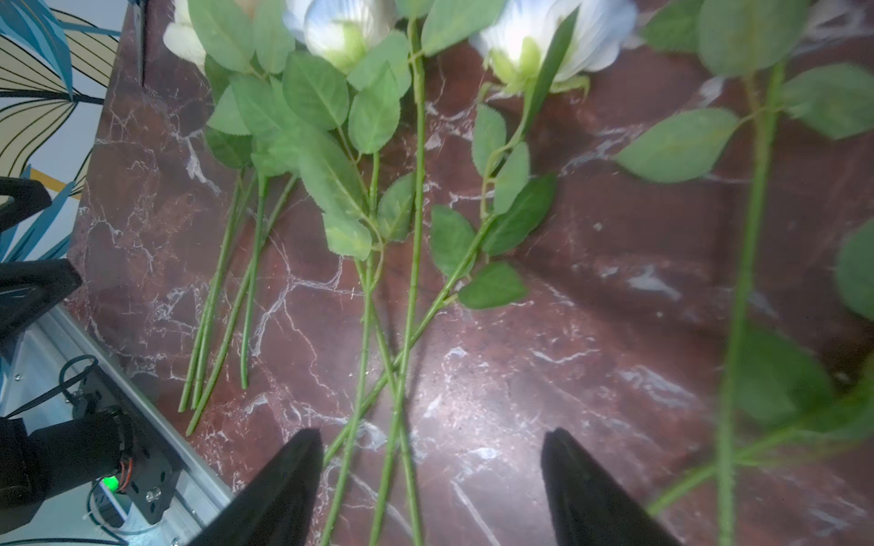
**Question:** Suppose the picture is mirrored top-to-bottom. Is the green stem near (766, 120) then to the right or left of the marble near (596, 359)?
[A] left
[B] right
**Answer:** [B] right

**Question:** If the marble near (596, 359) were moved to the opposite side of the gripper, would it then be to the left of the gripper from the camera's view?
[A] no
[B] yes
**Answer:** [B] yes

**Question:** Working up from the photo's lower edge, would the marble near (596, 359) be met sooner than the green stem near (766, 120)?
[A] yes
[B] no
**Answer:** [A] yes

